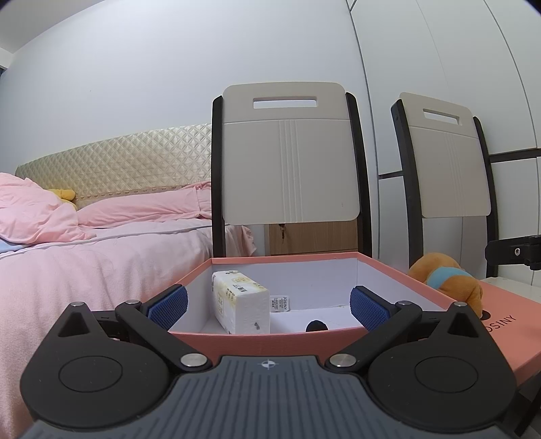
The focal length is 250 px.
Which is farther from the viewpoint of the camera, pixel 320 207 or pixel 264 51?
pixel 264 51

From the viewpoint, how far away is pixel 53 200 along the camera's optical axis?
638 mm

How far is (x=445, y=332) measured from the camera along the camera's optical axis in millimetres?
65

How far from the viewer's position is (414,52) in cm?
79.6

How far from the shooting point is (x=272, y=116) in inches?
21.04

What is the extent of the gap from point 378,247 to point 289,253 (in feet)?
2.503

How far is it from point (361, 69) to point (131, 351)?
5.833 ft

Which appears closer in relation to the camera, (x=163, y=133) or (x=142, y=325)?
(x=142, y=325)

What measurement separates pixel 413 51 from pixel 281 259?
1108 millimetres

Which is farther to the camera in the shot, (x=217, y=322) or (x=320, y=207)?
(x=320, y=207)

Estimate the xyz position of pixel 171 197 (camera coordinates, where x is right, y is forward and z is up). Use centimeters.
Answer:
(-37.7, 93.3, 11.4)

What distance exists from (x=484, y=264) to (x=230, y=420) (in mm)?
904

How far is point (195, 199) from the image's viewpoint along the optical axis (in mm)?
942

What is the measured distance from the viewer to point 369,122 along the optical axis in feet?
4.470

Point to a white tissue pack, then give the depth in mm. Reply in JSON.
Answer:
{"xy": [242, 302], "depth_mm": 346}

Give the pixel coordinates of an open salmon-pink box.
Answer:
[264,341]

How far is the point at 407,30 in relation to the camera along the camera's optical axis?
0.783 meters

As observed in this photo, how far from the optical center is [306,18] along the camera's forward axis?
129.4 centimetres

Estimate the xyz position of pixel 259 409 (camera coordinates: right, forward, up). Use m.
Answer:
(-0.002, 0.043, -0.038)
